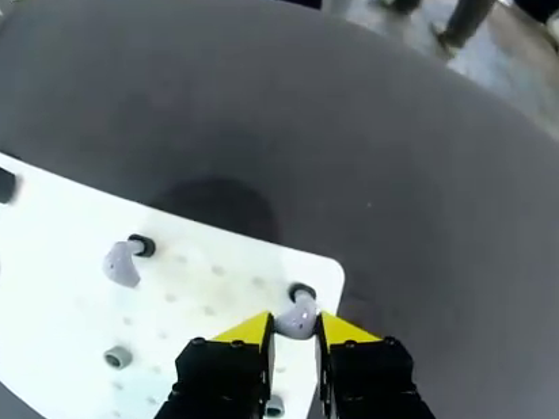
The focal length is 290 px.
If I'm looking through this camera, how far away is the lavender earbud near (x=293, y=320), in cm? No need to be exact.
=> 10
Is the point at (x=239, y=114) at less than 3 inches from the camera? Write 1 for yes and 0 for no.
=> 0
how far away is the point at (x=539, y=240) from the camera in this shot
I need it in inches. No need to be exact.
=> 6
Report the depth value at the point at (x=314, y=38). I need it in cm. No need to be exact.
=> 17
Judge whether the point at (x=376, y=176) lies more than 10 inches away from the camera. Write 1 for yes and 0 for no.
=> 0
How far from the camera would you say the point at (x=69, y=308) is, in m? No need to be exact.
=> 0.12
